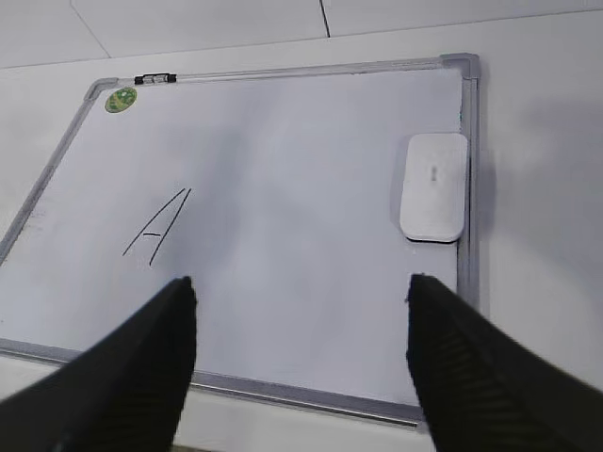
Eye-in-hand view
**Would taping a card over the right half of the image leave the white rounded-rectangle plastic eraser mostly uncovered?**
No.

**To reach the white rounded-rectangle plastic eraser from the image centre, should the gripper move away from or towards the image's right edge?**
Towards.

